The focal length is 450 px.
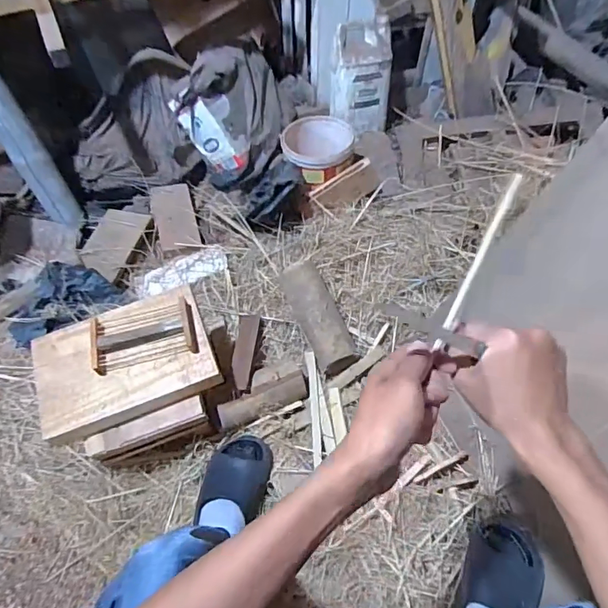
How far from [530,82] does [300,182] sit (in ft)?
2.551

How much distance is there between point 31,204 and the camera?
124.0cm

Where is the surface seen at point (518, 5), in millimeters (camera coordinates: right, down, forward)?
(658, -915, 1448)

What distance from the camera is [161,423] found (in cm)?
74.4

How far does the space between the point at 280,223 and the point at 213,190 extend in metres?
0.280

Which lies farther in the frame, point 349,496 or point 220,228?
point 220,228

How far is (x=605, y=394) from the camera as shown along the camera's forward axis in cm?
61.4

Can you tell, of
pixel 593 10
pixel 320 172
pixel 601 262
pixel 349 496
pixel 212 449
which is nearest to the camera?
pixel 349 496

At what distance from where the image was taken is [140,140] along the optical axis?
121.9cm

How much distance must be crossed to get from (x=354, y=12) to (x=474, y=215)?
60.9cm

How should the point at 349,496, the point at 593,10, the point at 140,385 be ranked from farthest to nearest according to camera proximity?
the point at 593,10 > the point at 140,385 > the point at 349,496

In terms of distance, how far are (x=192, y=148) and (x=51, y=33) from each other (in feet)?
1.273

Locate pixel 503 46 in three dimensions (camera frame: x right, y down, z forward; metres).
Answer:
(0.591, -0.761, 1.387)

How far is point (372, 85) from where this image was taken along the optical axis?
1253 millimetres

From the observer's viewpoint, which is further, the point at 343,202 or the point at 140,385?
the point at 343,202

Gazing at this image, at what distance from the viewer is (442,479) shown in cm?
77.2

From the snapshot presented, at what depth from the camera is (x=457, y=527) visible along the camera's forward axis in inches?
28.54

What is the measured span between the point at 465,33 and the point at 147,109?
834 millimetres

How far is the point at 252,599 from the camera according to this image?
274mm

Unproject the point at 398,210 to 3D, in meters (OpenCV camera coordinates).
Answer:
(0.222, -0.218, 1.084)

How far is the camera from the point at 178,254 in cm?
110.1

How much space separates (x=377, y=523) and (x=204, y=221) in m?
0.829

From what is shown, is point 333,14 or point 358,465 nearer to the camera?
point 358,465
